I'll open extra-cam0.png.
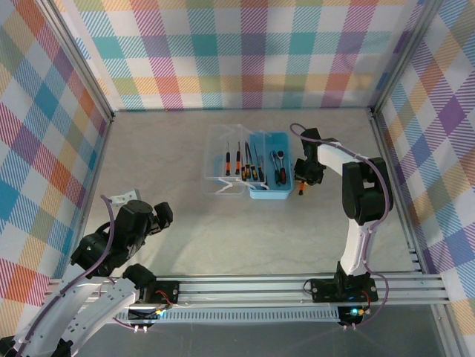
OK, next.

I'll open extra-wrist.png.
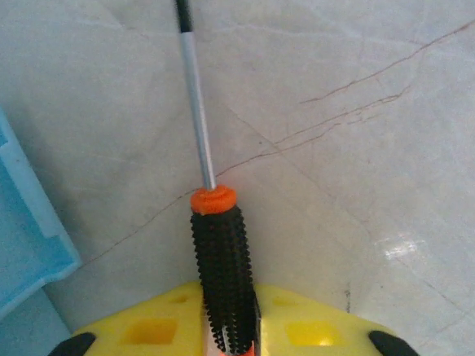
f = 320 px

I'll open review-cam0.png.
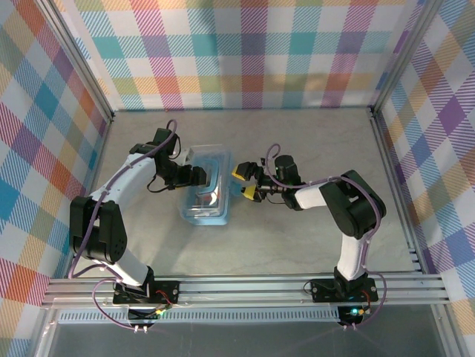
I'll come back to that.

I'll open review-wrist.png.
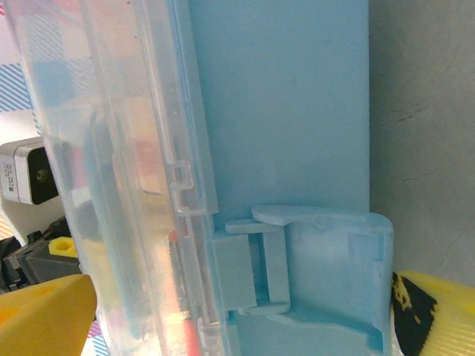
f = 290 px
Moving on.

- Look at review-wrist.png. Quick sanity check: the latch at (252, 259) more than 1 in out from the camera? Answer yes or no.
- yes
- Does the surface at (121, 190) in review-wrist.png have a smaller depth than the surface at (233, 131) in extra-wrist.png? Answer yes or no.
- no
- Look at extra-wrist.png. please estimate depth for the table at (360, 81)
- 2.7 in
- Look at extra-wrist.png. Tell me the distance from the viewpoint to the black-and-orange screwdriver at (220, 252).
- 3.1 in
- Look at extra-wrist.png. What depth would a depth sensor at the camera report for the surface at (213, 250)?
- 3.1 in
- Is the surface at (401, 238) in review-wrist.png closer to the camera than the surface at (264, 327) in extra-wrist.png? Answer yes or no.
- no
